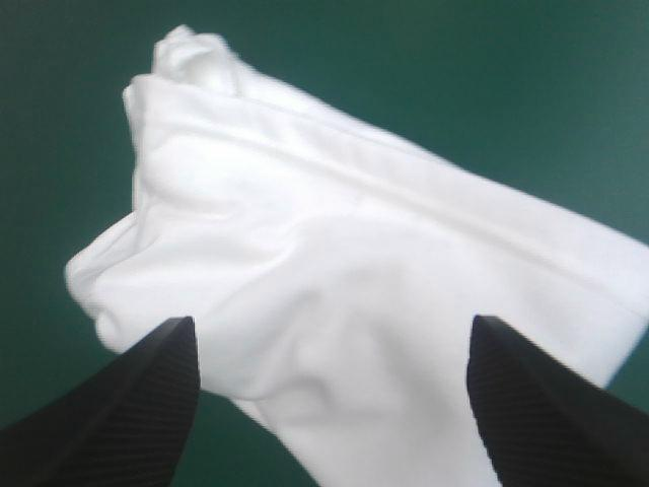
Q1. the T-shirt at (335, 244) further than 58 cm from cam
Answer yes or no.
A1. No

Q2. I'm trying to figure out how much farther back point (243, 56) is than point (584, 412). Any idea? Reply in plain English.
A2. Just about 22.3 cm.

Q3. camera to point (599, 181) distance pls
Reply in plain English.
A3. About 20.3 cm.

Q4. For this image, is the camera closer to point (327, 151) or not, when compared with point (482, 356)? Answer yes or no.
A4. No

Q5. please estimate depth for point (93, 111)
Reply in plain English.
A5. Point (93, 111) sits about 36.5 cm away.

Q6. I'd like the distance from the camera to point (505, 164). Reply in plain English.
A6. Estimated at 22.1 cm.

